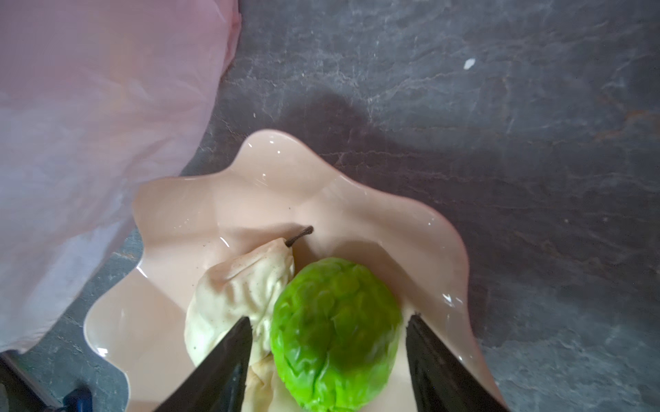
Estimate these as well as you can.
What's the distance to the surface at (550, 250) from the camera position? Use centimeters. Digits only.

14.3

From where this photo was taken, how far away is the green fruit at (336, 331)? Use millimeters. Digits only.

105

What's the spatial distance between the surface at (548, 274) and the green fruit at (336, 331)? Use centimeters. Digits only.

13.8

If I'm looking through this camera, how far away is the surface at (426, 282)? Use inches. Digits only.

4.5

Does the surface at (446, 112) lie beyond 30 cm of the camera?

no

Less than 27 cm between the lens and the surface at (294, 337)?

yes

